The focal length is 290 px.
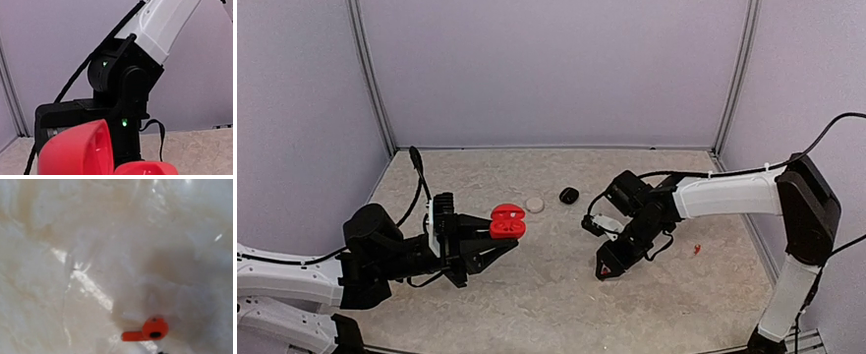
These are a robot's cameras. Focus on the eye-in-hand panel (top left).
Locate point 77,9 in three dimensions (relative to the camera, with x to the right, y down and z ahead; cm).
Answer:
(-11.1, -21.5, 78.9)

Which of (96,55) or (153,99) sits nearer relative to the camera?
(96,55)

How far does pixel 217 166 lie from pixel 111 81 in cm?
34.7

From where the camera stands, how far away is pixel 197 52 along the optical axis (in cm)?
73.2

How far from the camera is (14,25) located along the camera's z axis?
0.87 m

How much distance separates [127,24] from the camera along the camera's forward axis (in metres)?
0.36

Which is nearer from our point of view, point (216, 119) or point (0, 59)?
point (216, 119)

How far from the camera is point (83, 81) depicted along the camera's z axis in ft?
2.81

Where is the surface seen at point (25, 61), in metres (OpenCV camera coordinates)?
(-0.289, -0.081, 0.900)

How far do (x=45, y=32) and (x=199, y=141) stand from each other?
1.748 feet

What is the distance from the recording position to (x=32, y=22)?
0.84 m

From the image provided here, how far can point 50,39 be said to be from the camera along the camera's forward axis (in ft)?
2.78

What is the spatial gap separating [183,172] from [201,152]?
8.3 cm

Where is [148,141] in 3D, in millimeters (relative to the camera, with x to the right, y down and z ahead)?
(79, 137, 728)

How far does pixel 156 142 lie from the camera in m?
0.71

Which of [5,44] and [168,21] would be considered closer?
[168,21]

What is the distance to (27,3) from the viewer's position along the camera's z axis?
82.8 centimetres

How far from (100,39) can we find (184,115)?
0.32 m

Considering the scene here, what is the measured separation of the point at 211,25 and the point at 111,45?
0.43m

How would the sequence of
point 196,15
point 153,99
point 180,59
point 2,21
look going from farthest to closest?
point 2,21
point 153,99
point 180,59
point 196,15

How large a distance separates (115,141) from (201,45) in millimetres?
471

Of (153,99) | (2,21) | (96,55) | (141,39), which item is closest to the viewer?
(141,39)

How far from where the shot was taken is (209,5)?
2.230 feet
